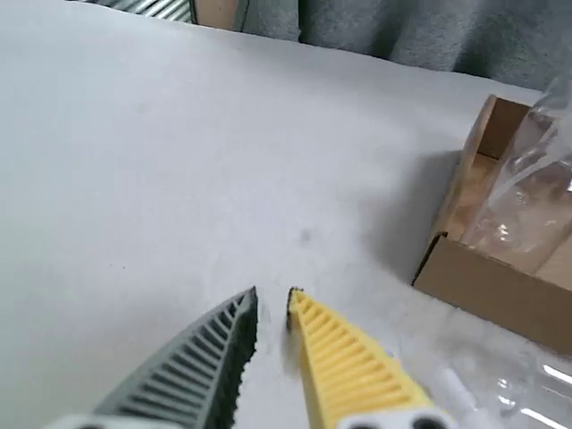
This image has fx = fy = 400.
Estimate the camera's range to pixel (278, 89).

About 0.371 m from the camera.

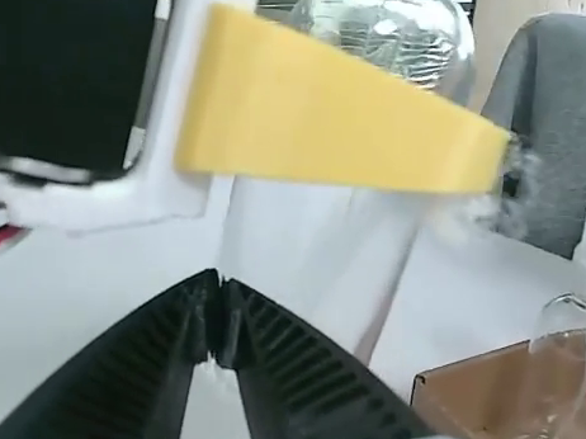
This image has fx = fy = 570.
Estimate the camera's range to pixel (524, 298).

About 0.401 m from the camera.

